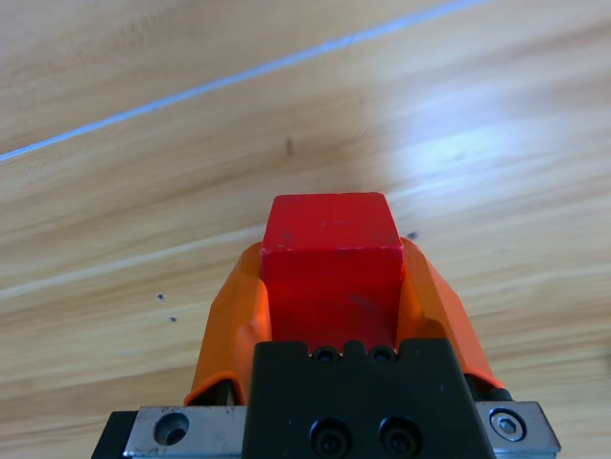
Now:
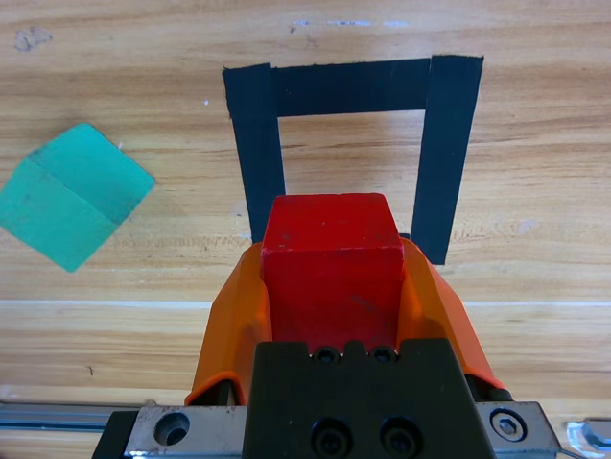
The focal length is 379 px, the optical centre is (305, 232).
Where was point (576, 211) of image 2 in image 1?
out of view
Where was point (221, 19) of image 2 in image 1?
out of view
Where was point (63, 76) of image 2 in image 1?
out of view
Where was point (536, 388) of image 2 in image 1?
out of view
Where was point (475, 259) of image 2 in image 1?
out of view
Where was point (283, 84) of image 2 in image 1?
out of view
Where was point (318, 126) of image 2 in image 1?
out of view
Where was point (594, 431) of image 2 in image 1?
out of view
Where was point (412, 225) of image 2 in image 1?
out of view
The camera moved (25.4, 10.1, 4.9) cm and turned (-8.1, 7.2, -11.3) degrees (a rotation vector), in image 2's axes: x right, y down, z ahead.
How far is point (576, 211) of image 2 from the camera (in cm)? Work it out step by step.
In image 1: out of view, so can't triangulate
Estimated depth ≈ 17.8 cm
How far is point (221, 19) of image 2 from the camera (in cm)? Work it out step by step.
In image 1: out of view, so can't triangulate
Estimated depth ≈ 14.2 cm
